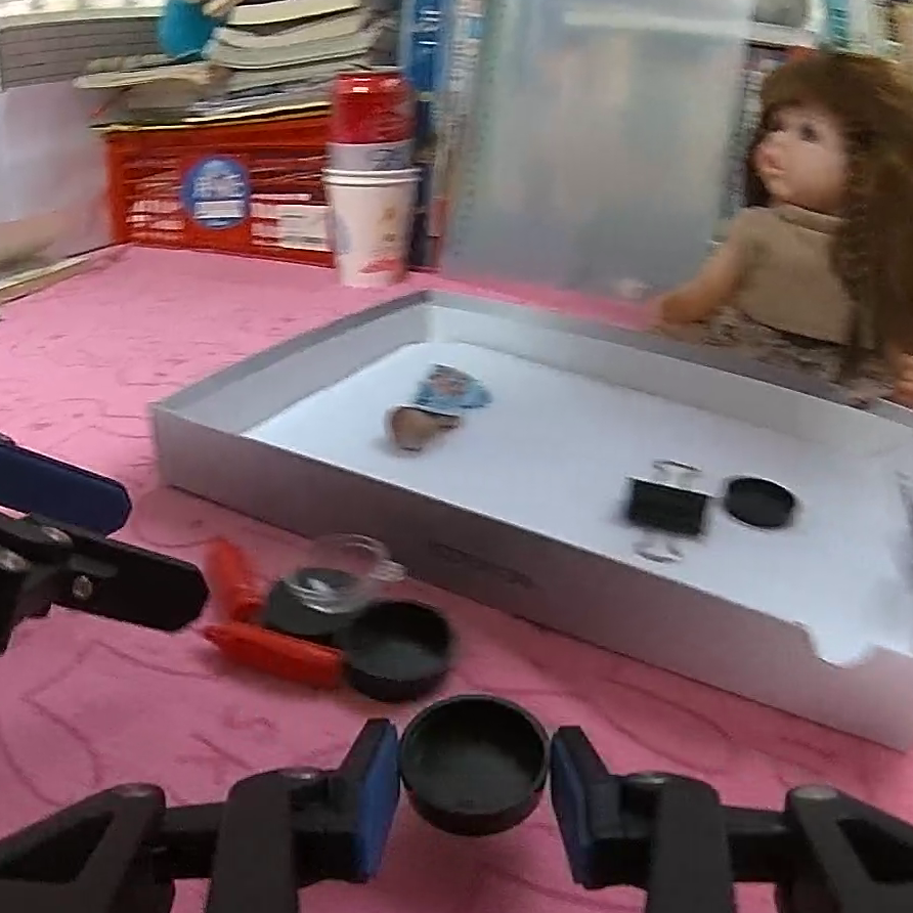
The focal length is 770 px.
Prompt: Suppose a half-photo thumbnail must include the doll. Which half, left or right, should it show?
Response: right

Prompt: To swap the places of the doll and the black round lid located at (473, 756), which way in the image must the doll move, left or right?
Response: left

Prompt: If this photo were rotated 180 degrees, which would then sit nearer the top edge, the black round lid or the doll?
Response: the black round lid

Prompt: In a camera frame with z pointing forward, is the z-offset from the doll to the small black cap located at (399, 646) negative or positive?
Response: negative

Prompt: In a depth map from this camera where larger values mean farther, would the small black cap located at (399, 646) have a larger value than the doll?
Response: no

Prompt: If the photo is revealed on screen with a downward wipe, which of the small black cap located at (399, 646) or the doll shows up first?
Response: the doll

